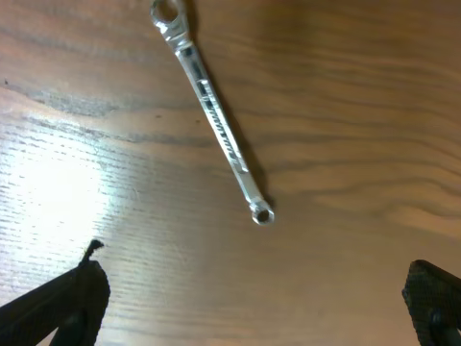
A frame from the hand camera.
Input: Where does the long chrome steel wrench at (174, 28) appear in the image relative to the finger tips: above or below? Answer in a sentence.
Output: In the image, the long chrome steel wrench at (174, 28) is above the finger tips.
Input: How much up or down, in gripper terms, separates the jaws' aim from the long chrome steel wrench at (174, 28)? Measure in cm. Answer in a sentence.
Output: In the end effector frame, the vertical misalignment between the approach axis and the long chrome steel wrench at (174, 28) is 7.2 cm up.
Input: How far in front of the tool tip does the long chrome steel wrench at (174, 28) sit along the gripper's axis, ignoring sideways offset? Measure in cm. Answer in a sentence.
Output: Measured along the approach axis, the fingertips are short of the long chrome steel wrench at (174, 28) by 12.9 cm.
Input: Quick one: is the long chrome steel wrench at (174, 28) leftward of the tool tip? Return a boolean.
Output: True
